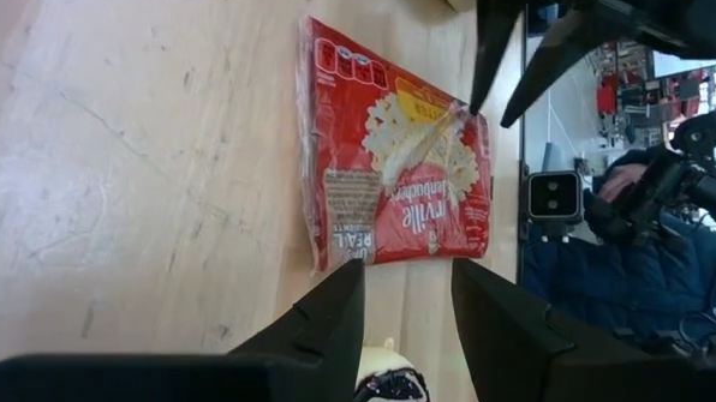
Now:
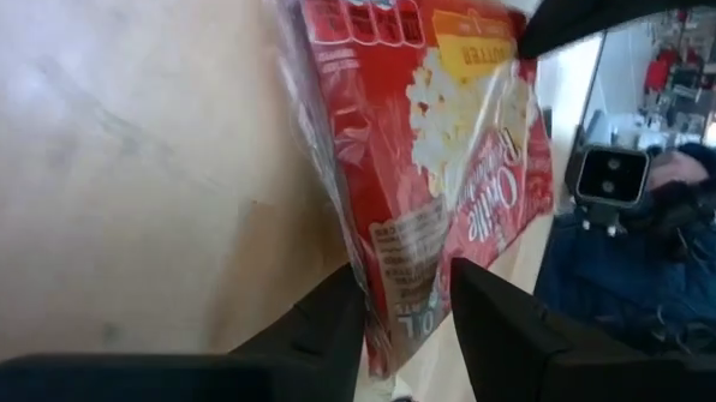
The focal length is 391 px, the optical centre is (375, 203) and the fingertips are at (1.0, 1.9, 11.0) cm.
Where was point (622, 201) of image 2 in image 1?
[566, 214]
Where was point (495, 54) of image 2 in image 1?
[439, 116]
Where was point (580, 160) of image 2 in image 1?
[527, 186]
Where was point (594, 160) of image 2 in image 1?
[537, 185]
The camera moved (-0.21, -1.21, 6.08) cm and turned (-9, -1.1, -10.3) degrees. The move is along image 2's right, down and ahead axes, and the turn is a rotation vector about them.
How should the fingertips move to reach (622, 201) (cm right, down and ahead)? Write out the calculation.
In image 1: (566, 214)
Lens distortion: small
With the camera's turn undone = (566, 214) rotated by (9, 1.1, 10.3) degrees = (576, 188)
Parallax in x = 576 - 622 = -46 px
Pixels from centre = 576 - 375 = 201 px
Depth = (focal length * move right - pixels from centre * move ahead) / parallax = (391 * (-0.21) - 201 * 6.08) / (-46) = (-82.11 - 1222.08) / (-46) = -1304.19 / (-46) = 28.4 cm
Right of the camera ~ 18.2 cm
Down from the camera ~ -0.2 cm
From the fingertips = (right, down, depth) - fingertips = (18.2, -0.2, 28.4) - (1.0, 1.9, 11.0) = (17.2, -2.1, 17.4) cm
Is that point where the fingertips would close? no
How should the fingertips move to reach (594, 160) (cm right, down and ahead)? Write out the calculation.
In image 1: (537, 185)
Lens distortion: small
With the camera's turn undone = (537, 185) rotated by (9, 1.1, 10.3) degrees = (554, 153)
Parallax in x = 554 - 594 = -40 px
Pixels from centre = 554 - 375 = 179 px
Depth = (focal length * move right - pixels from centre * move ahead) / parallax = (391 * (-0.21) - 179 * 6.08) / (-40) = (-82.11 - 1088.32) / (-40) = -1170.43 / (-40) = 29.3 cm
Right of the camera ~ 16.6 cm
Down from the camera ~ -3.3 cm
From the fingertips = (right, down, depth) - fingertips = (16.6, -3.3, 29.3) - (1.0, 1.9, 11.0) = (15.6, -5.2, 18.3) cm
Is that point where the fingertips would close? no
